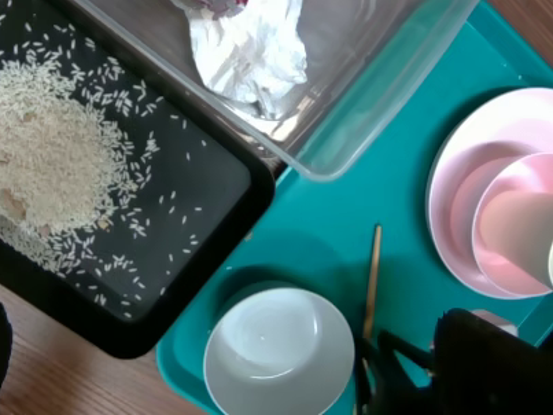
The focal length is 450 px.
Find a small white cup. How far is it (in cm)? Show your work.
Position in the image: (280, 348)
Opposite edges: (206, 351), (353, 351)
Size in the image = 353 - 206 = 147 px
True size: about 11.8 cm
Distance = focal length * true size / size in the image = 450 * 11.8 / 147 = 36.1 cm
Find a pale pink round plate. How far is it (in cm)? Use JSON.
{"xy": [535, 120], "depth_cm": 38.7}
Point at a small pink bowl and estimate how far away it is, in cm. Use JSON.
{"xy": [542, 173], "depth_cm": 36.4}
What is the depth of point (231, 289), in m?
0.380
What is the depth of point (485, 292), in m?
0.393
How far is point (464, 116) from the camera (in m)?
0.389
